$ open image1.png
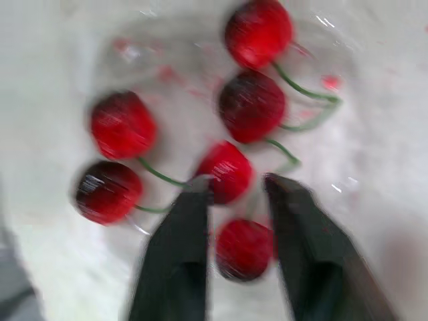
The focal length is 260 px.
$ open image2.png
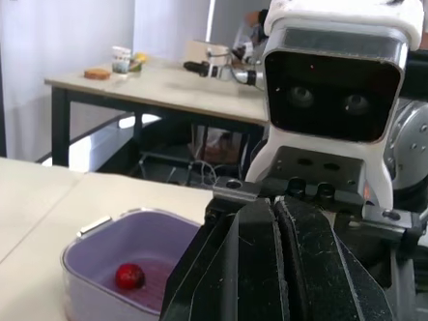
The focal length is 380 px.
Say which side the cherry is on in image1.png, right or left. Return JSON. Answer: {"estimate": "left"}
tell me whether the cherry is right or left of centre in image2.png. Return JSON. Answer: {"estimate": "left"}
